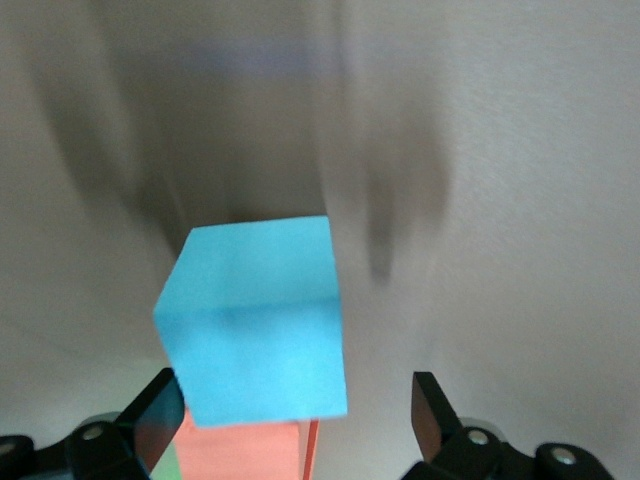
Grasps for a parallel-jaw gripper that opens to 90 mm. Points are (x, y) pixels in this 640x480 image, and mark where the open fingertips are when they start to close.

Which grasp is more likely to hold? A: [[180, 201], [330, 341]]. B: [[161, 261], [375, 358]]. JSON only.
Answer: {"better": "B", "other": "finger_hits_object"}

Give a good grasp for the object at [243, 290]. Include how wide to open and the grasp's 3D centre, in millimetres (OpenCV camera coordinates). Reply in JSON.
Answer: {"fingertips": [[158, 270], [362, 373]], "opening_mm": 90, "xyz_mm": [-23, 31, 152]}

